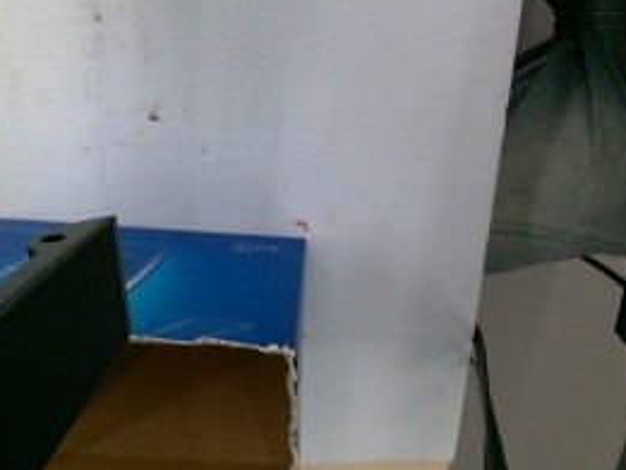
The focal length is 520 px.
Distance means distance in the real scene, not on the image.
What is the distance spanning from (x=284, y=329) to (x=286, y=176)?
6.03 inches

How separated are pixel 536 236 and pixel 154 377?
13.78 inches

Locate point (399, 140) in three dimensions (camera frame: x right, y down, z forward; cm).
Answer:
(6.4, -7.0, 37.9)

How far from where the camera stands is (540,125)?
0.470 metres

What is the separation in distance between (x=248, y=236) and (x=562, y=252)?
303 millimetres

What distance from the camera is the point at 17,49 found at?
362 mm

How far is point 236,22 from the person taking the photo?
1.166 ft

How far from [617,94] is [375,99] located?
23.7 cm

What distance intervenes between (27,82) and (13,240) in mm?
113

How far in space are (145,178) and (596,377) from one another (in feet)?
3.677

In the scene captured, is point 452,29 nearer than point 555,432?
Yes

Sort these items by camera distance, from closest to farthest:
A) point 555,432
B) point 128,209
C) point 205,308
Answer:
point 205,308
point 128,209
point 555,432

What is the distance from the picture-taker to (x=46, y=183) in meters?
0.390

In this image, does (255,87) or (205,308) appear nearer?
(205,308)

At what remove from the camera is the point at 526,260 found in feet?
1.646

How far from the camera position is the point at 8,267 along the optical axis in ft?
1.013

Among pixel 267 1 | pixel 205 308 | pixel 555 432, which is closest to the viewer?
pixel 205 308

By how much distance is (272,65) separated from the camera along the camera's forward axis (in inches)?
14.31

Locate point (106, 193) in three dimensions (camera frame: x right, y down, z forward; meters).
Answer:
(-0.155, -0.032, 0.392)

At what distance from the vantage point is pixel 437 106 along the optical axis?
0.371 m

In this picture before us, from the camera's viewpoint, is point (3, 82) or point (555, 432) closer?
point (3, 82)

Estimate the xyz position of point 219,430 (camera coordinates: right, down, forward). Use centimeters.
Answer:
(-5.8, 12.2, 32.8)

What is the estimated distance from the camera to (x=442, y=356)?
43.2 centimetres
